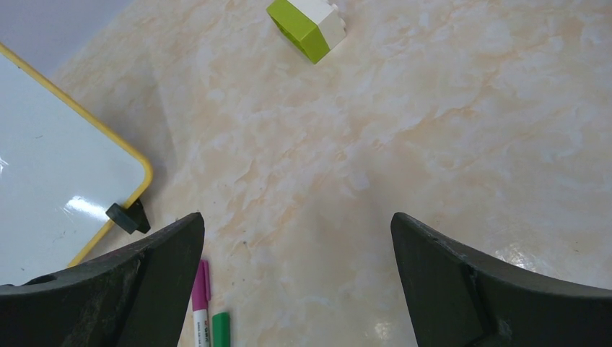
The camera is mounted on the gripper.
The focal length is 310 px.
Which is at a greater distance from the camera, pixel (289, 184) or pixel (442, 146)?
pixel (289, 184)
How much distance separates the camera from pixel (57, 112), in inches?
10.5 inches
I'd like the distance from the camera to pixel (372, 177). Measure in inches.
8.9 inches
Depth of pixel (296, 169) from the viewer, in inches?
10.1 inches
